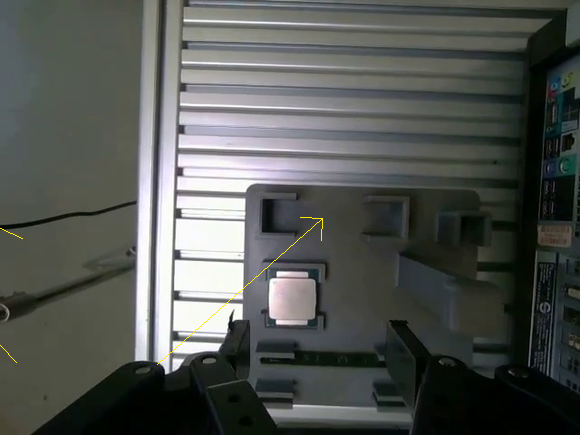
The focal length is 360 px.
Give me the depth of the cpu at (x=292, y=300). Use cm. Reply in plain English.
Roughly 32.1 cm from the viewpoint.
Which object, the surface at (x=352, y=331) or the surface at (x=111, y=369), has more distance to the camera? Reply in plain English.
The surface at (x=111, y=369), by depth.
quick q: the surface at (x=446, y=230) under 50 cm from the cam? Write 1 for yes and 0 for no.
1
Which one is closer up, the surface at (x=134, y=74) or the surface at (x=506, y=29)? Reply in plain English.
The surface at (x=506, y=29) is closer.
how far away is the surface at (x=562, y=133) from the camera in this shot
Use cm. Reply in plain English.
The surface at (x=562, y=133) sits about 29.0 cm away.
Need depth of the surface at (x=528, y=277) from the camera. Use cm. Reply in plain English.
It's about 32.1 cm away.
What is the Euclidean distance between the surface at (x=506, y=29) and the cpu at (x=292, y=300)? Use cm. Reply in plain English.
approx 31.8 cm
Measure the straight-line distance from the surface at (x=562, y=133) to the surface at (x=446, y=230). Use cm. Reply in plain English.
It's about 12.0 cm.
